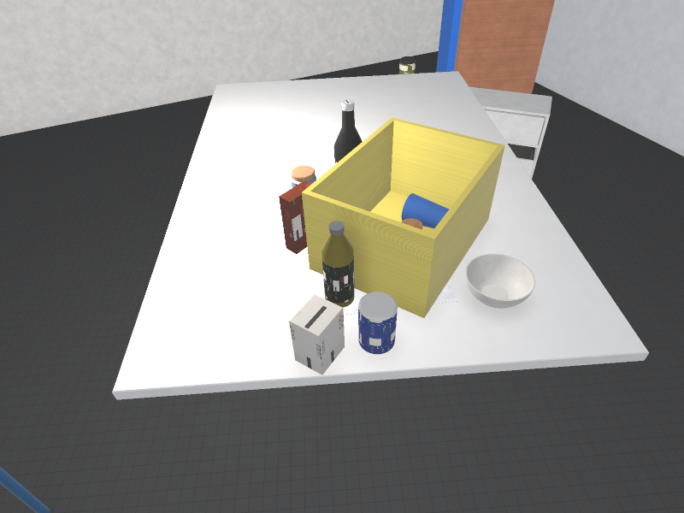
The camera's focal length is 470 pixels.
Depth reading at the cup at (423, 210) in cm? Round it. 118 cm
Tell me how far into the scene the can at (377, 322) sits, measured from the camera. (Unit: cm) Round it. 87 cm
What's the camera's distance to the surface at (374, 205) in cm? Round it. 129 cm
What's the distance to the surface at (461, 259) from the camera position in cm? Round it. 112 cm
what depth is the bottle at (338, 266) at
(Unit: cm) Round it. 95 cm
Depth of the bowl at (499, 280) from the viewer in cm? Round it. 107 cm
Find the depth of the surface at (391, 186). (Unit: cm) Round it. 135 cm
Estimate the distance from the camera to the surface at (482, 134). (Unit: cm) Round it. 160 cm
